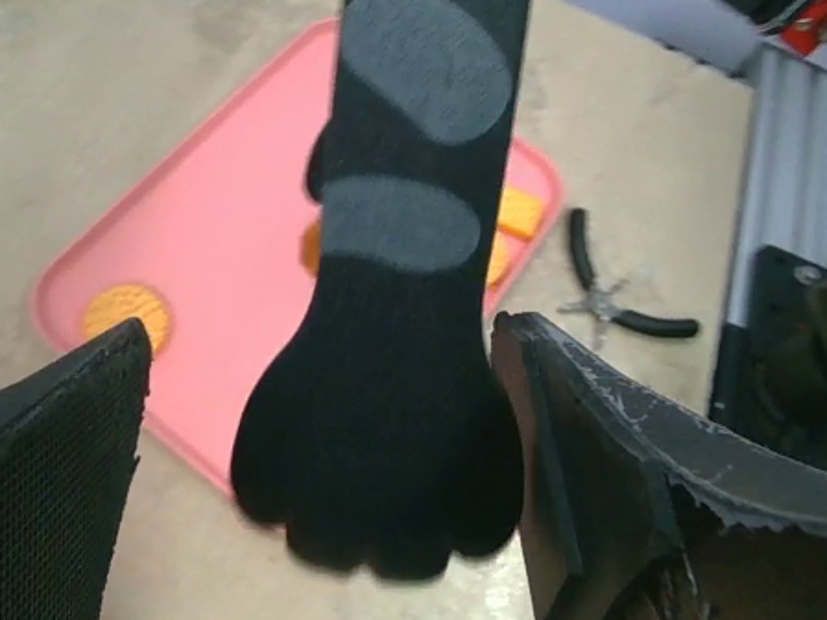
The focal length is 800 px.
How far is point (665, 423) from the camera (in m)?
0.092
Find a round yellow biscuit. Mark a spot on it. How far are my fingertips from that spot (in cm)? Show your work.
Where the fingertips would meet: pixel (333, 332), depth ≈ 14.8 cm
Round yellow biscuit: pixel (117, 299), depth ≈ 45.7 cm
Forward = object depth - fingertip depth = 45.7 - 14.8 = 30.9 cm
Right of the fingertips ≈ -14.1 cm
Down from the fingertips ≈ 3.4 cm
Total distance = √(forward² + right² + down²) = √(30.9² + (-14.1)² + 3.4²) = 34.1 cm
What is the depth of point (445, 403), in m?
0.114
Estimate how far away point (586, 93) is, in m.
0.613
